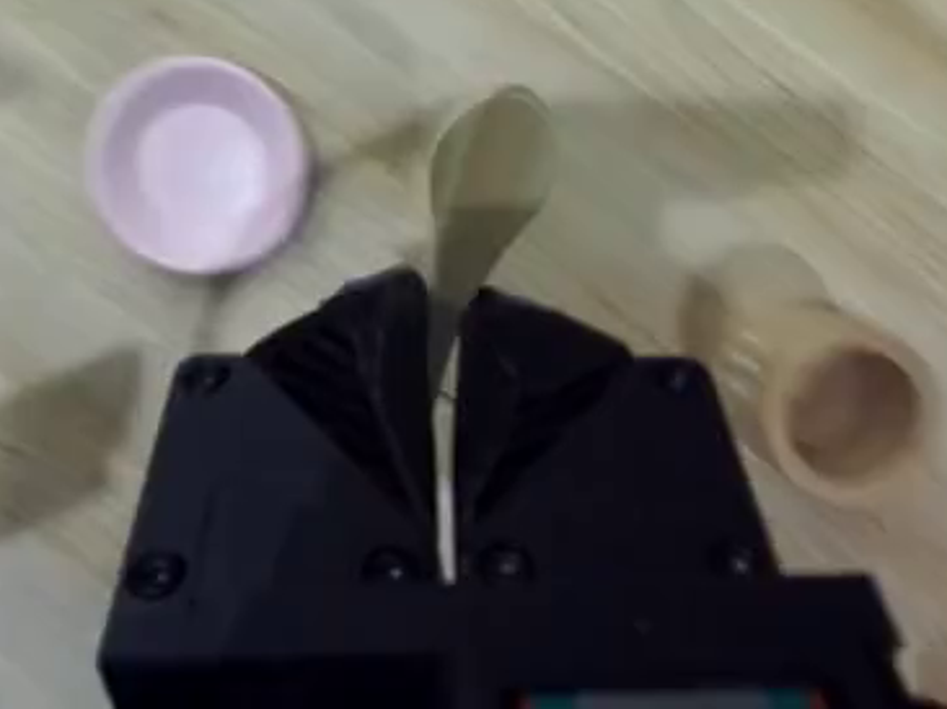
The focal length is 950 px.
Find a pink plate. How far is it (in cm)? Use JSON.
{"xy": [200, 164], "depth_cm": 35.4}
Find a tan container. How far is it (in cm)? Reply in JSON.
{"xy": [847, 407], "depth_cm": 32.3}
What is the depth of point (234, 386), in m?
0.160
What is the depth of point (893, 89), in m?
0.358
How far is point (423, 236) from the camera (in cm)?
36.1
